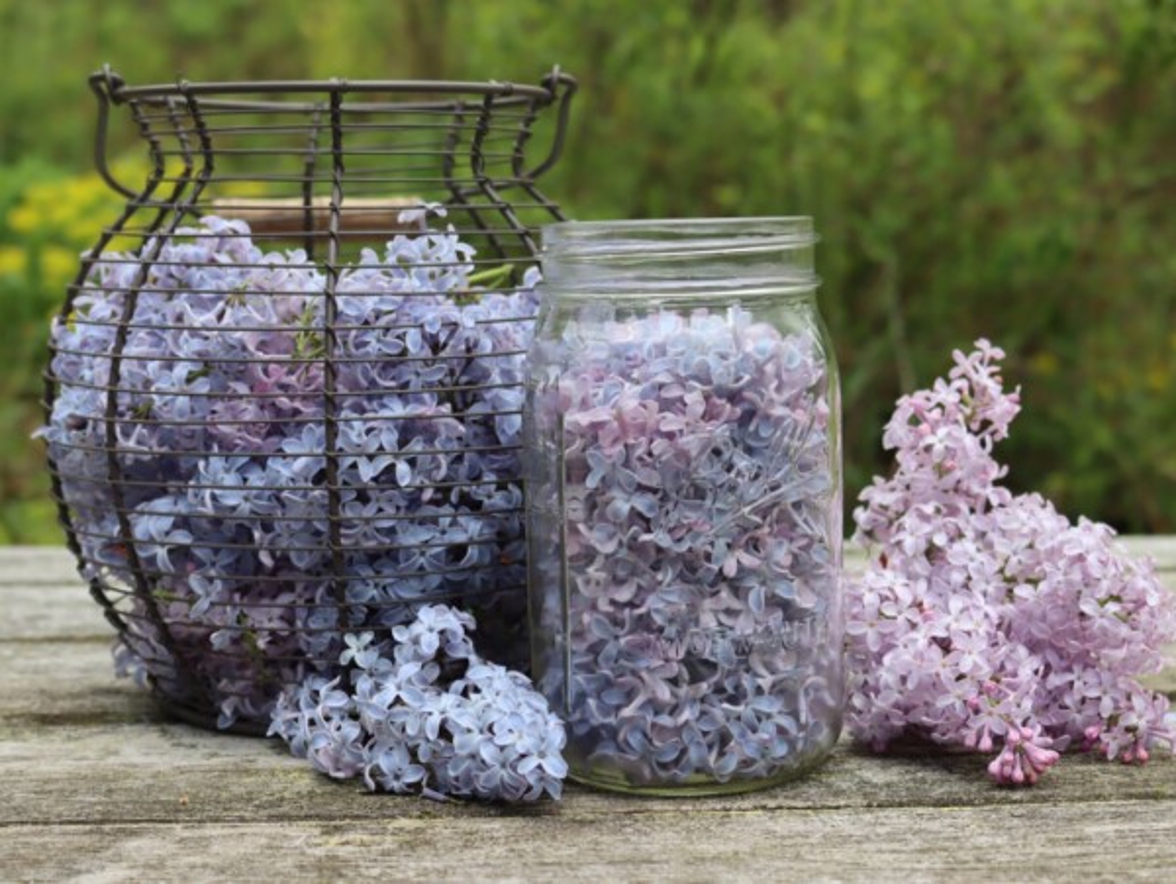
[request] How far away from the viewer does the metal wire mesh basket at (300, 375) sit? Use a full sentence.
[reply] From where the picture was taken, the metal wire mesh basket at (300, 375) is about 29.8 inches away.
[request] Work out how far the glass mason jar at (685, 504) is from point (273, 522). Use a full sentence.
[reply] Going straight from the glass mason jar at (685, 504) to point (273, 522) covers 5.4 inches.
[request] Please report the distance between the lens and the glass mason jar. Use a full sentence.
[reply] The glass mason jar lies at roughly 27.8 inches from the camera.
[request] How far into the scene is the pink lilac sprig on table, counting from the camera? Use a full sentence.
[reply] From the look of it, the pink lilac sprig on table is 30.3 inches from the camera.
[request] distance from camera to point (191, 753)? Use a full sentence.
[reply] Relative to the camera, point (191, 753) sits at a depth of 30.4 inches.
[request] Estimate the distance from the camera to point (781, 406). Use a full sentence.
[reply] The depth at point (781, 406) is 28.2 inches.
